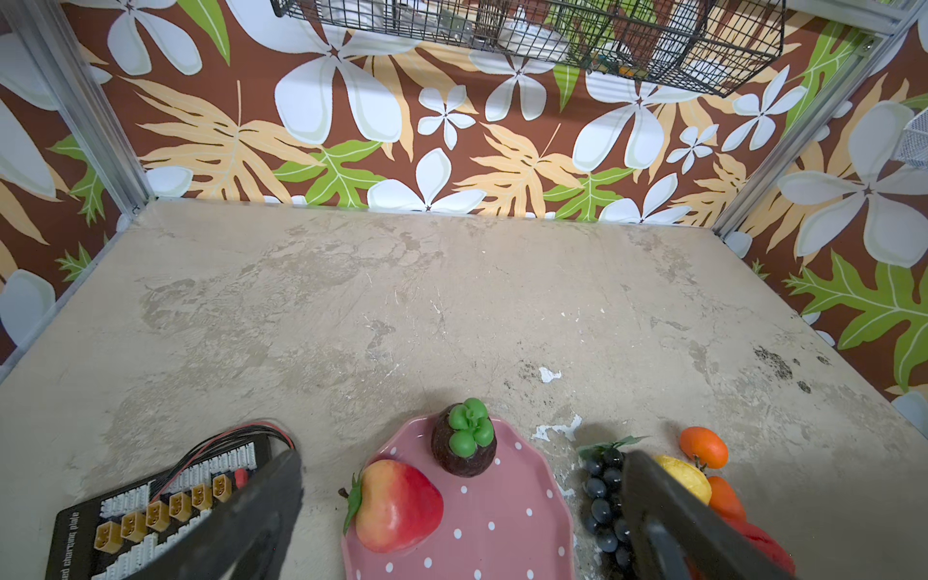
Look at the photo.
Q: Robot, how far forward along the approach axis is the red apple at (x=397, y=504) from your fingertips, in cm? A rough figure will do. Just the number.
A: 9
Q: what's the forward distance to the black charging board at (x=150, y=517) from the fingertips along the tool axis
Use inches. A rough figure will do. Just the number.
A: 3
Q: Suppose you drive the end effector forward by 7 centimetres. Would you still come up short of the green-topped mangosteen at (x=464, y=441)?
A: Yes.
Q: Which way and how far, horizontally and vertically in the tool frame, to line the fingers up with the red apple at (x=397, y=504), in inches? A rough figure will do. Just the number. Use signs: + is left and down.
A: [+2, +6]
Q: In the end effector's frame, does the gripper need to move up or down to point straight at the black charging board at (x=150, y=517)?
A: down
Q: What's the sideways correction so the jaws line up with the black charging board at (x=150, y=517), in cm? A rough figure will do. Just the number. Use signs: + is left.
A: +24
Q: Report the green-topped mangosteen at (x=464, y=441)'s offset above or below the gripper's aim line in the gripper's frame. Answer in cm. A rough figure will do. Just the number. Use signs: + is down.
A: +15
